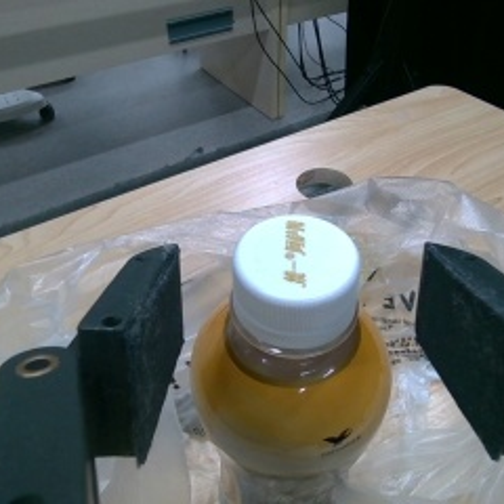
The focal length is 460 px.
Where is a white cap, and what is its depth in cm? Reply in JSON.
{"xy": [295, 261], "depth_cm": 10.2}
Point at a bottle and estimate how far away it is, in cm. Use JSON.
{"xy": [288, 351], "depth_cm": 10.5}
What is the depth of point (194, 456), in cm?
23.1
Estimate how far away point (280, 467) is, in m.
0.119
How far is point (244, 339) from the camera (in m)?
0.110
